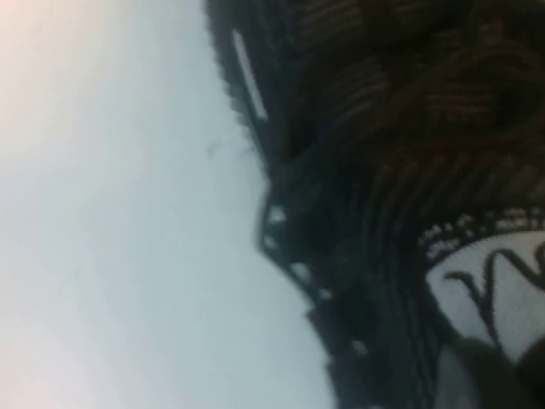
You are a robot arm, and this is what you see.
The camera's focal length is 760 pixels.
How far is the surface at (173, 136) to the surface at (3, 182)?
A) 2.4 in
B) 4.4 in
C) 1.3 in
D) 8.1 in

A

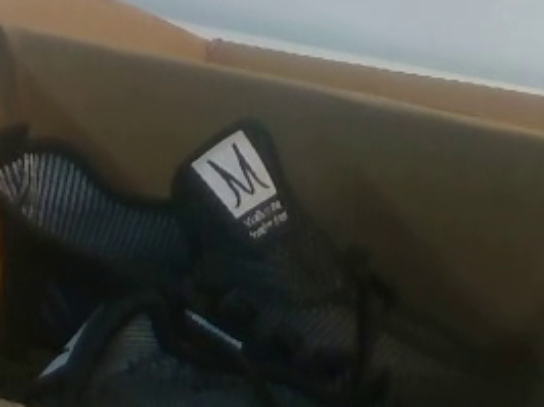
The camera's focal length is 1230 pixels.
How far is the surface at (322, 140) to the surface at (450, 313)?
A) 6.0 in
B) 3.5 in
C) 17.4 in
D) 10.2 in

B

